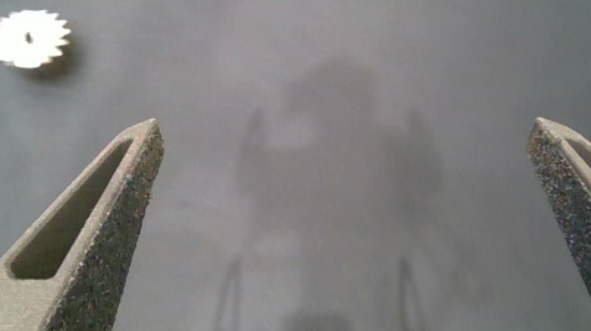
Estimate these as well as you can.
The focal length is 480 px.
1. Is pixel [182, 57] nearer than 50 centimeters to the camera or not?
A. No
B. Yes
B
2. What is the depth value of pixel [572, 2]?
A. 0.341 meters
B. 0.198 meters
A
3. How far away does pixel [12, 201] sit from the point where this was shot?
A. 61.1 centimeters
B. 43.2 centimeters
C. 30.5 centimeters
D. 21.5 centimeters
C
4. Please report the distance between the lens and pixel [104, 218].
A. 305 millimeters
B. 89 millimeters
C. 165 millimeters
B
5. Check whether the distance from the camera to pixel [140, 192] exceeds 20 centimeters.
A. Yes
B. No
B
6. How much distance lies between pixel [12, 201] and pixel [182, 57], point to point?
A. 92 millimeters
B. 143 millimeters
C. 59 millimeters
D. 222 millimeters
B
